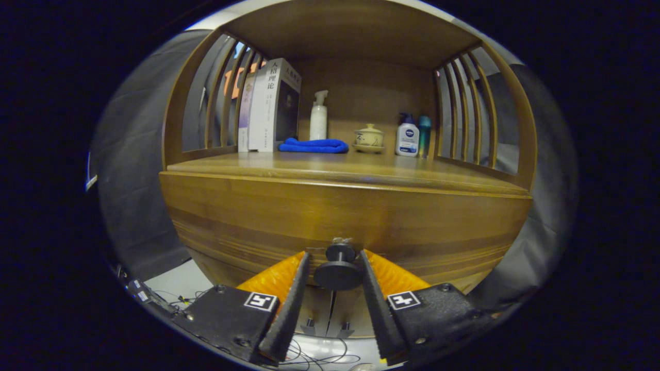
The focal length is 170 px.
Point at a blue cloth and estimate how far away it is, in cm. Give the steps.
Pixel: (326, 146)
Endpoints: (279, 145), (348, 146)
Apparent span = sqrt((348 - 279)^2 + (146 - 145)^2) = 69 px
Real span ≈ 14.2 cm
Distance = focal length * real span / apparent span = 170 * 14.2 / 69 = 35.0 cm
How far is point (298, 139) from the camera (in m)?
0.463
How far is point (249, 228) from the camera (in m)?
0.139
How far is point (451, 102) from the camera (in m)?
0.288
